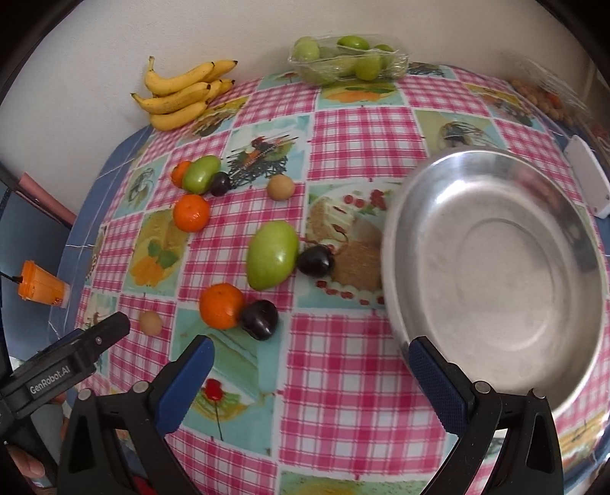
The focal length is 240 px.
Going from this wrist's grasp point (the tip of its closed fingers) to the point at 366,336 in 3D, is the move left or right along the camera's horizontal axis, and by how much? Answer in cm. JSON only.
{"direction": "right", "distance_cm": 3.9}

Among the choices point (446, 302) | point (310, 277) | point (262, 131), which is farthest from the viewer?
point (262, 131)

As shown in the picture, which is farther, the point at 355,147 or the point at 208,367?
the point at 355,147

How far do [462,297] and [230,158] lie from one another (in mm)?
296

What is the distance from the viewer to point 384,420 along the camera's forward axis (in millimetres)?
133

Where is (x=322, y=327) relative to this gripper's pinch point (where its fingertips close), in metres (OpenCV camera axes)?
(0.009, 0.007, 0.039)

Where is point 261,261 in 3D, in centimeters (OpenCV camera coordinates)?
(-3.4, -0.5, 16.2)

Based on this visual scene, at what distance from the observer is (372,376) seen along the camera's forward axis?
5.81 inches

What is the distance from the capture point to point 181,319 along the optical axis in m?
0.201

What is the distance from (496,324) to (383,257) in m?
0.110

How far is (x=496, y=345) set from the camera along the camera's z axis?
0.423 feet

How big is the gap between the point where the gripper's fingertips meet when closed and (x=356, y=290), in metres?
0.058

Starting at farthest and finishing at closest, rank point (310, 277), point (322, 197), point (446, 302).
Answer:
point (322, 197) > point (310, 277) > point (446, 302)

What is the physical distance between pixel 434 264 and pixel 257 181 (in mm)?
192

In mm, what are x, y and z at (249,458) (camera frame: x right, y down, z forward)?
(-49, 155, 140)

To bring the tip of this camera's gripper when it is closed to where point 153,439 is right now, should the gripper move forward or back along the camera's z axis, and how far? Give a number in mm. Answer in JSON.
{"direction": "back", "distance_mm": 89}

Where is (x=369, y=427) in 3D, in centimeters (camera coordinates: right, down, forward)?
(4.2, 11.2, 13.4)

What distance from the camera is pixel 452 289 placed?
15.3 cm

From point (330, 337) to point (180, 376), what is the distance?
0.113m

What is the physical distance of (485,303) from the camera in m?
0.142

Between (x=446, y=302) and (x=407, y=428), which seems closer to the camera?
(x=407, y=428)

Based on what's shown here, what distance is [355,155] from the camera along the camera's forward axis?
0.218 meters

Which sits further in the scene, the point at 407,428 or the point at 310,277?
the point at 310,277

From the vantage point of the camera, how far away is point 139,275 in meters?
0.239

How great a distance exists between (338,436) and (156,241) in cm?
28.7

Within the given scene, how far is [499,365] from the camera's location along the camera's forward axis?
12.3cm

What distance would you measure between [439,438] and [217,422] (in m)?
0.178
